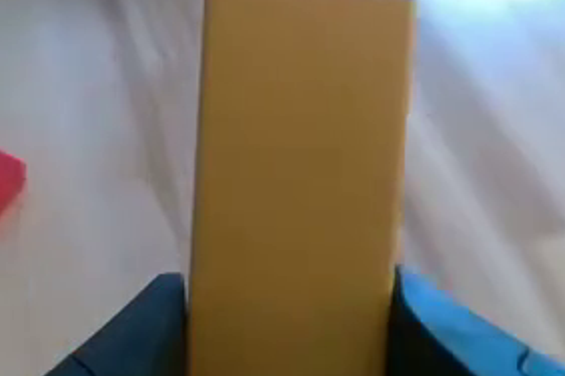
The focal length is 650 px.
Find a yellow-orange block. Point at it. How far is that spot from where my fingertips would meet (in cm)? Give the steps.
Where the fingertips would meet: pixel (288, 297), depth ≈ 10.9 cm
Yellow-orange block: pixel (307, 47), depth ≈ 9.2 cm
Forward = object depth − fingertip depth = 9.2 − 10.9 = -1.7 cm
Right of the fingertips ≈ 0.1 cm
Down from the fingertips ≈ -3.8 cm
Straight-line distance = √(forward² + right² + down²) = √((-1.7)² + 0.1² + (-3.8)²) = 4.2 cm
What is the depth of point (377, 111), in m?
0.09
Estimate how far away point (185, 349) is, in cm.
9.2
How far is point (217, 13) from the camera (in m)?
0.09
